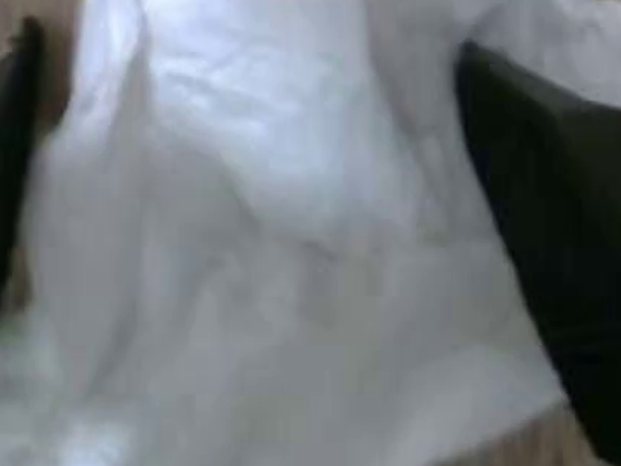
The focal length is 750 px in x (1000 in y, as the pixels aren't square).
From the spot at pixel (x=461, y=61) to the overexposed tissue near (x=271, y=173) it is 3.7 cm.
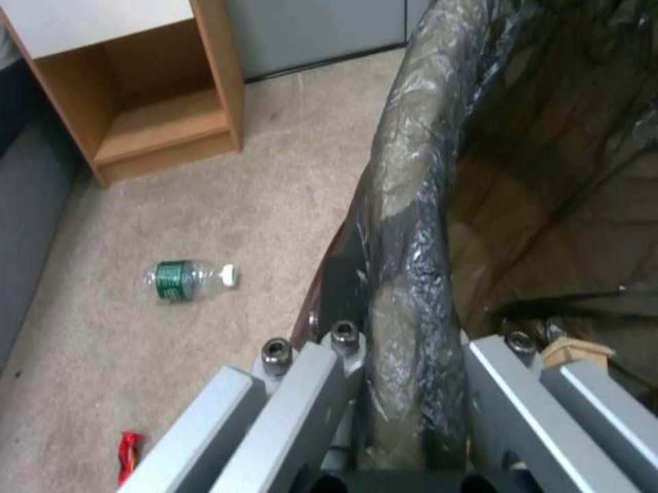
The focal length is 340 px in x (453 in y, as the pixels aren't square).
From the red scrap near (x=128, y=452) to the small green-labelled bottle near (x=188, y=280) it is 23.1 cm.
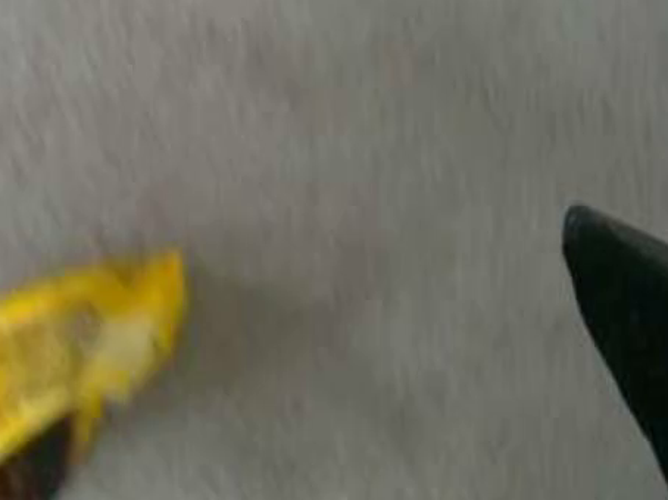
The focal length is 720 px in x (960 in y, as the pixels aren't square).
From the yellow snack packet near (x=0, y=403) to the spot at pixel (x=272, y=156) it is 8.8 cm.
